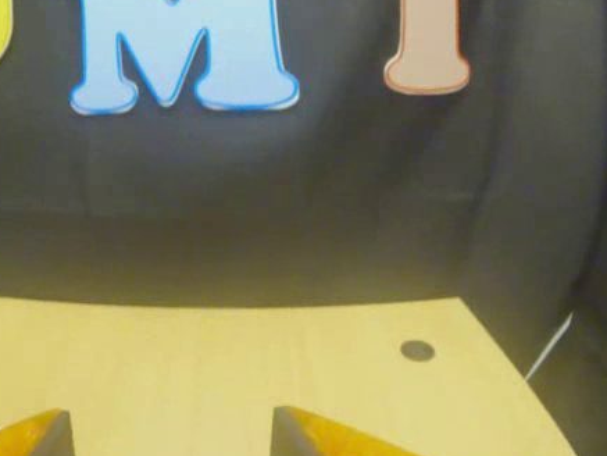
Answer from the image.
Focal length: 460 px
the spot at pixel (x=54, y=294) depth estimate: 71.0 centimeters
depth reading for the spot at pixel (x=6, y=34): 53.1 centimeters
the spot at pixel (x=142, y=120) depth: 60.1 centimeters
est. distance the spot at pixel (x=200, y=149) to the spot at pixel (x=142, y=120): 9.6 centimeters
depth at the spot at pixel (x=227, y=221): 67.0 centimeters
